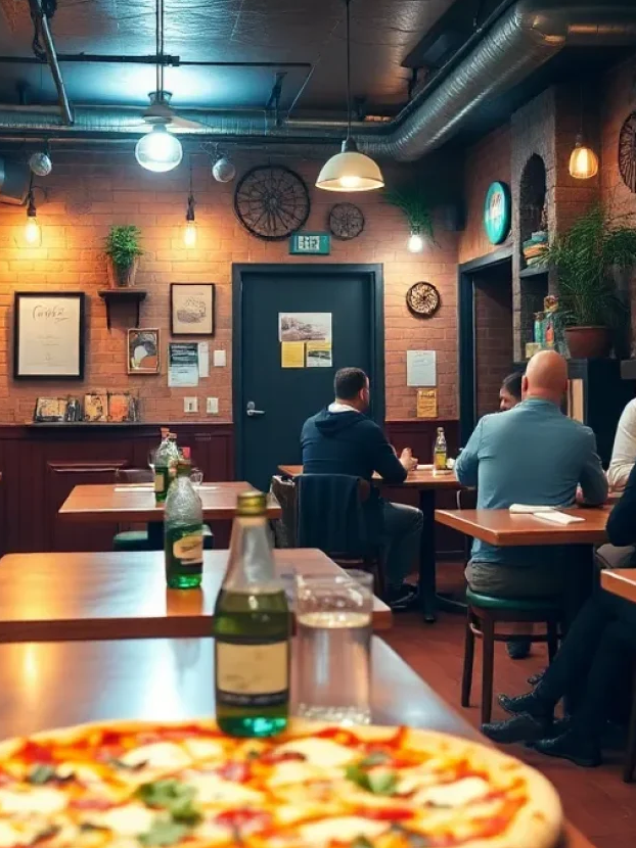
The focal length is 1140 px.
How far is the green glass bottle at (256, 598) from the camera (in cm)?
120.7
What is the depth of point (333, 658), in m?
1.28
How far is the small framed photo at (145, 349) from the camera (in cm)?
832.8
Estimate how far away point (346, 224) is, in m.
8.58
